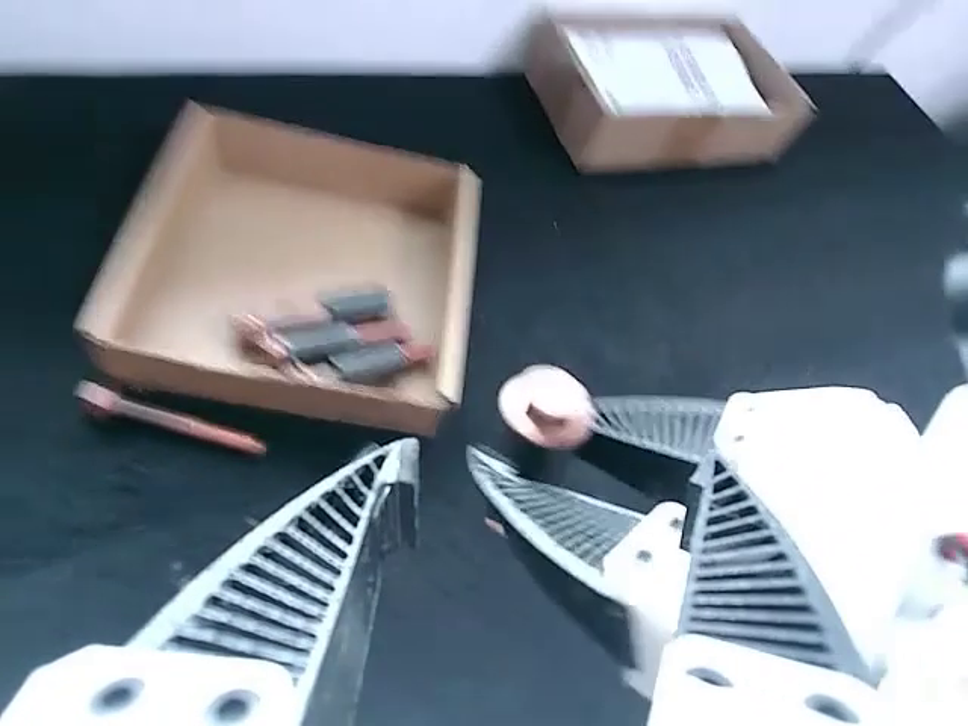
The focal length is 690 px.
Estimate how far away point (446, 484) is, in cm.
33.4
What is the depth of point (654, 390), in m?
0.397
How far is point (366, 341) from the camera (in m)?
0.352
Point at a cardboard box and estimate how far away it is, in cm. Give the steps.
Pixel: (253, 212)
Edges: (117, 235), (468, 309)
Apparent size = √((468 − 117)² + (309 − 235)²) = 359 px
Physical size ≈ 18.8 cm
Depth = focal length × physical size / apparent size = 690 × 18.8 / 359 = 36.1 cm
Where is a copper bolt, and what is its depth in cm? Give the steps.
Pixel: (102, 401)
Edges: (76, 393), (258, 455)
Apparent size = √((258 − 76)² + (455 − 393)²) = 192 px
Physical size ≈ 8.6 cm
Depth = focal length × physical size / apparent size = 690 × 8.6 / 192 = 30.9 cm
